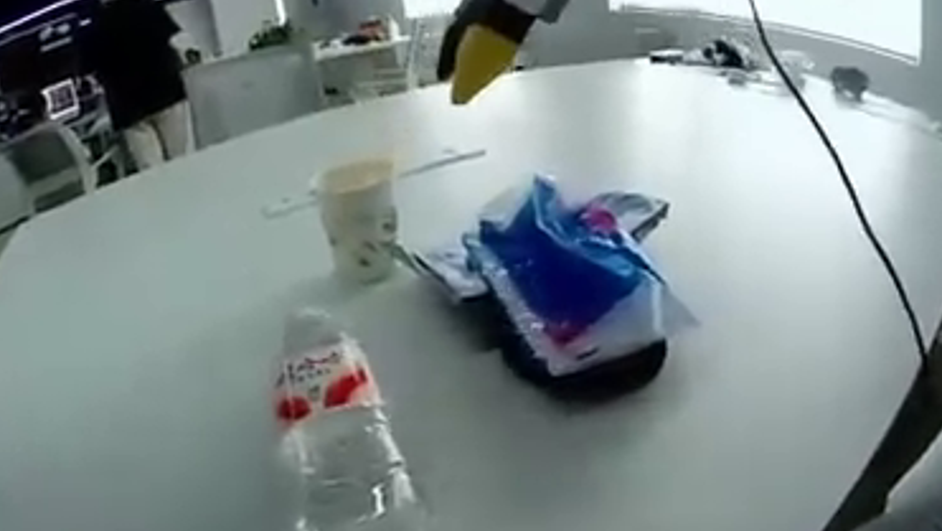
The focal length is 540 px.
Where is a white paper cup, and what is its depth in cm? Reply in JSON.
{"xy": [356, 191], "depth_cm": 36.9}
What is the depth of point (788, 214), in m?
0.432
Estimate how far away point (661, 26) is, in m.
2.157
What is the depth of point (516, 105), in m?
0.911
